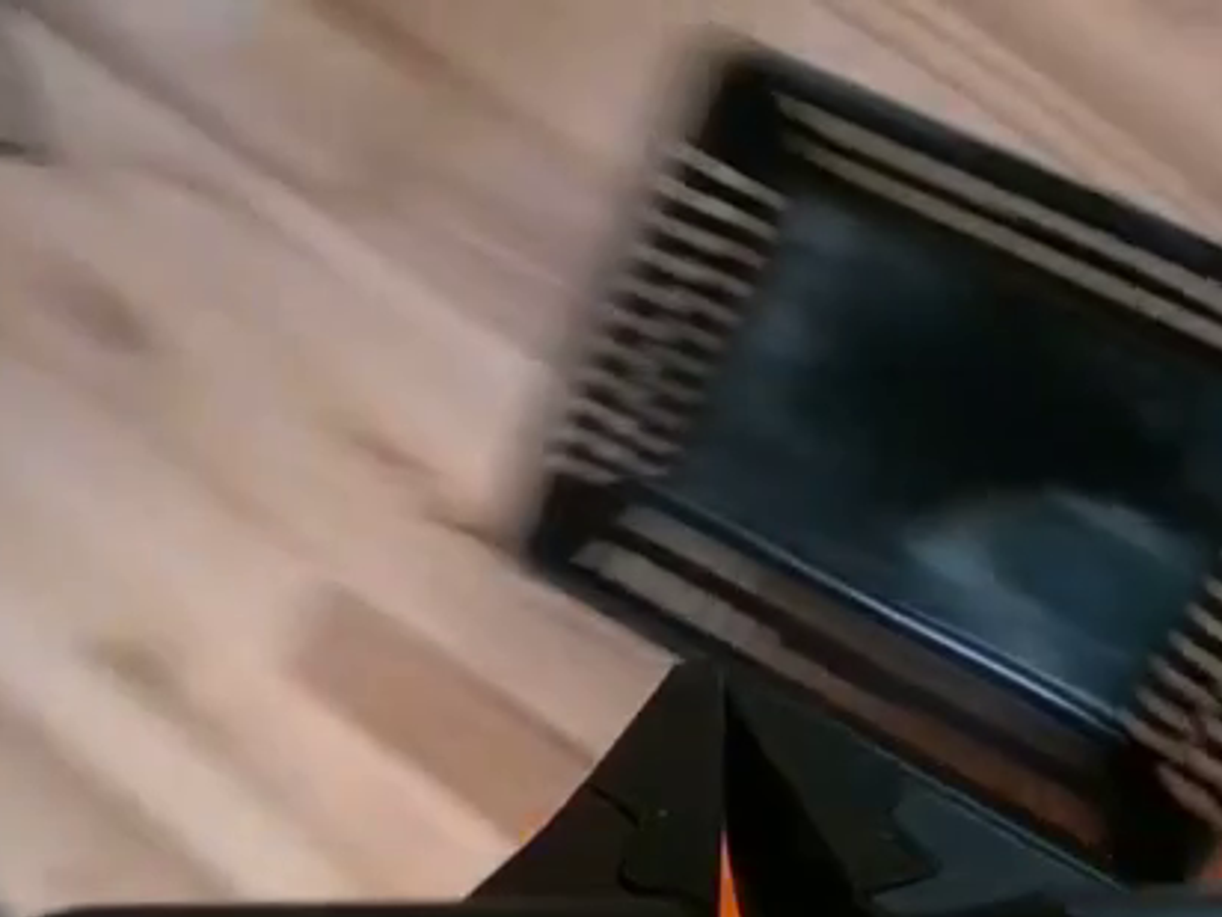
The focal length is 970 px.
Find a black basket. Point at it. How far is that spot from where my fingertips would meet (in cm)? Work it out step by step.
Where the fingertips would meet: pixel (725, 696), depth ≈ 10.9 cm
Black basket: pixel (1006, 470), depth ≈ 22.6 cm
Ahead = object depth − fingertip depth = 22.6 − 10.9 = 11.7 cm
Right of the fingertips ≈ 7.7 cm
Down from the fingertips ≈ -3.3 cm
Total distance = √(ahead² + right² + down²) = √(11.7² + 7.7² + (-3.3)²) = 14.4 cm
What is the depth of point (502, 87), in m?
0.25
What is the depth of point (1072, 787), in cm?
23.6
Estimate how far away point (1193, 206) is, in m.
0.20
